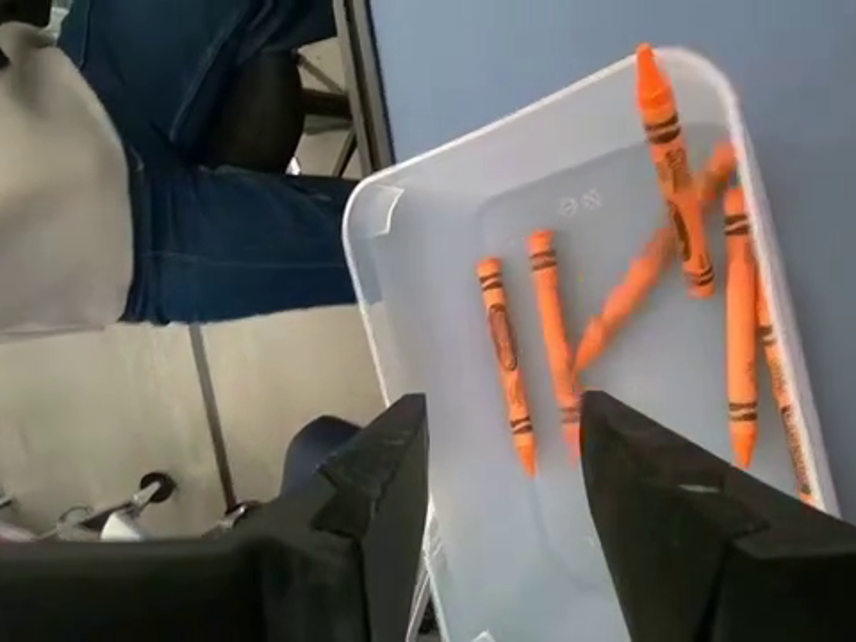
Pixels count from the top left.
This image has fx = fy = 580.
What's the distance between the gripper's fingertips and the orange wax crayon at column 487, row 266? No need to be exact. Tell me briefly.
approx 5 in
